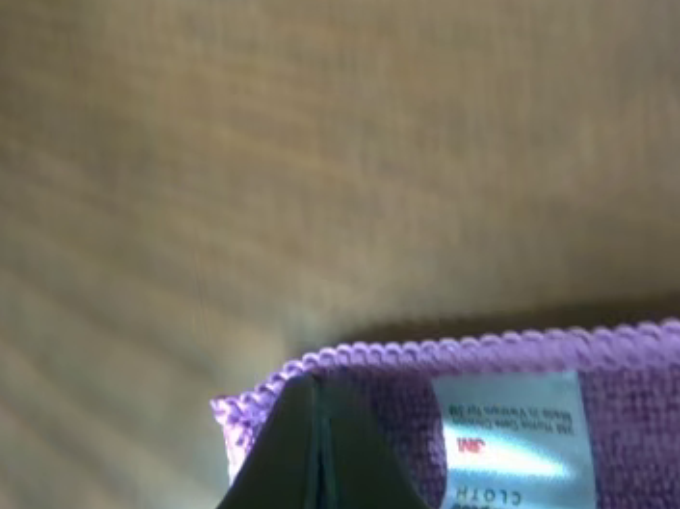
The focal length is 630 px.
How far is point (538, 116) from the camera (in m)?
0.103
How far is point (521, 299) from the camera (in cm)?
9.7
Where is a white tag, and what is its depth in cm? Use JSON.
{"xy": [519, 492], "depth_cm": 8.8}
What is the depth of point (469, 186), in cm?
10.4
